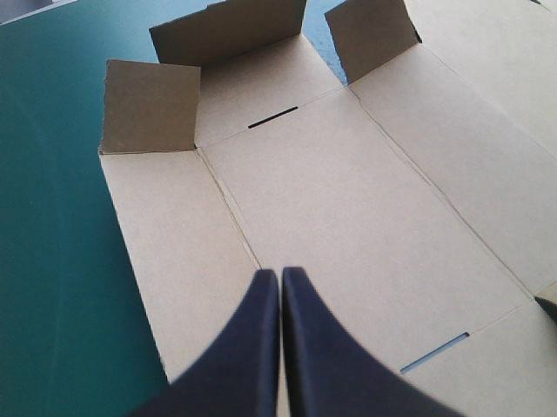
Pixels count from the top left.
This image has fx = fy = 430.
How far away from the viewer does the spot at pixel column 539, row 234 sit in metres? 0.350 m
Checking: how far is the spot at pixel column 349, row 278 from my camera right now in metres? 0.347 m
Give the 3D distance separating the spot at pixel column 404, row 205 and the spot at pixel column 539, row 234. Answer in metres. 0.105 m
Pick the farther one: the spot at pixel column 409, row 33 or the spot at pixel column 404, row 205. The spot at pixel column 409, row 33
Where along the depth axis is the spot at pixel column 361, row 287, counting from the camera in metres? 0.342 m
